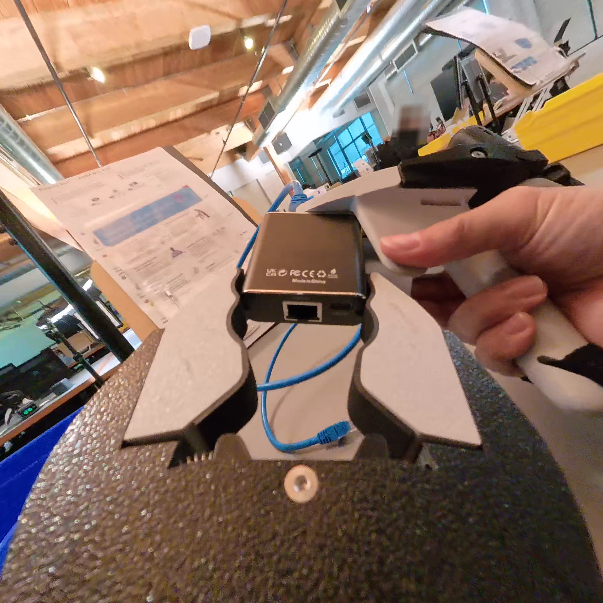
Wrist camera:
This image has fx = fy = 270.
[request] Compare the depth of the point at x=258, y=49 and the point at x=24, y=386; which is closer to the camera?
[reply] point at x=24, y=386
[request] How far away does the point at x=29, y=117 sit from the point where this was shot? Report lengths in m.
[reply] 3.25
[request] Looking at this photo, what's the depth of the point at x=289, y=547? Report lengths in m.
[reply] 0.04
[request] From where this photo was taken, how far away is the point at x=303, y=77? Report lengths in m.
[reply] 4.32
